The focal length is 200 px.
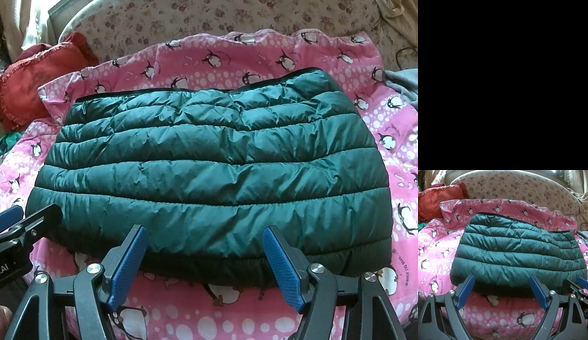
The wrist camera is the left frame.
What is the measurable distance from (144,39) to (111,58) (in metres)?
0.143

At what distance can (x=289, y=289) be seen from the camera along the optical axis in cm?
6.8

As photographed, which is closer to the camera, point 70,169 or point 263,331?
point 263,331

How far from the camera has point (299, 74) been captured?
0.228 meters

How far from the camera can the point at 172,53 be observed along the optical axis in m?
0.463

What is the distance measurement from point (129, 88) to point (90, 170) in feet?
1.365

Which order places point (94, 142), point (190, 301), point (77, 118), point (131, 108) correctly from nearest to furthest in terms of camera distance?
1. point (190, 301)
2. point (94, 142)
3. point (131, 108)
4. point (77, 118)

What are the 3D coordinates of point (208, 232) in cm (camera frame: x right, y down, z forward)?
(0.0, 4.6, 14.1)

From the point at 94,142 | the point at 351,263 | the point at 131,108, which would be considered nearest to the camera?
the point at 351,263

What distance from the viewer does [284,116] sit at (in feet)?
0.652

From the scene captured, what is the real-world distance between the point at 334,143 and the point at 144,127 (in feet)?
0.647

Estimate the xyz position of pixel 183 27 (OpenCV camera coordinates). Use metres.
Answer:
(-0.067, -0.409, 0.459)

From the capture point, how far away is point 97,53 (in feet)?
1.793

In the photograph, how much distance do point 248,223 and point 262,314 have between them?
0.094 meters

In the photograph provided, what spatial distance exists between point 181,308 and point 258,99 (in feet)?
0.816

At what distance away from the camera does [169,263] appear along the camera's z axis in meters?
0.140

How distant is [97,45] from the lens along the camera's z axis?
528 millimetres

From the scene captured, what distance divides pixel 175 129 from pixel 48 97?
1.904ft

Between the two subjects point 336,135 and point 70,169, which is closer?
point 336,135

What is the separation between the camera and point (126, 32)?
0.493 m

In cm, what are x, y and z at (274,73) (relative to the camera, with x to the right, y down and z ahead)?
(16.4, -23.9, 43.6)

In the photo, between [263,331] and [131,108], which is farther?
[131,108]

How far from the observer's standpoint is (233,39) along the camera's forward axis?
0.418m
